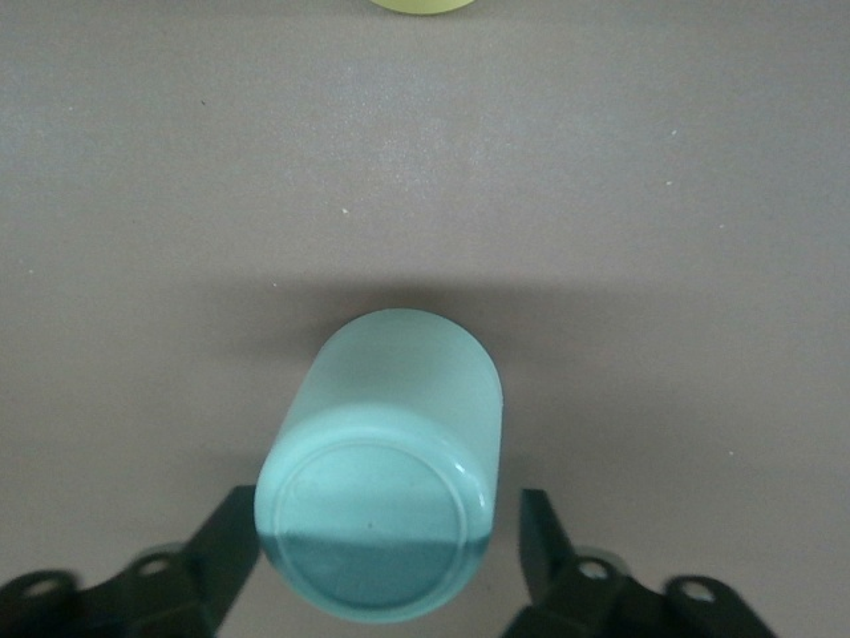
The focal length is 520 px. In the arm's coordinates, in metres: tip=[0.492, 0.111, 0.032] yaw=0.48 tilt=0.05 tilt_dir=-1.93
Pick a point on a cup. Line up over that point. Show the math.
Cup: at (385, 452)
Going straight down, the gripper lands at: (394, 508)
Error right in the picture ≈ 0.003 m
Error up in the picture ≈ 0.038 m
Picture right, in the arm's axes = (cos(yaw), sin(yaw)) = (cos(0.48), sin(0.48)) = (0.887, 0.462)
Picture up, in the arm's axes = (-sin(yaw), cos(yaw)) = (-0.462, 0.887)
Move = error right * picture right + error up * picture up = 0.003 * (0.887, 0.462) + 0.038 * (-0.462, 0.887) = (-0.015, 0.035) m
New position = tip + move = (0.492, 0.111) + (-0.015, 0.035) = (0.477, 0.146) m
Length of the move = sqrt((-0.015)^2 + 0.035^2) = 0.038 m
Already lined up (within 0.02 m)? 0.038 >= 0.02, so no
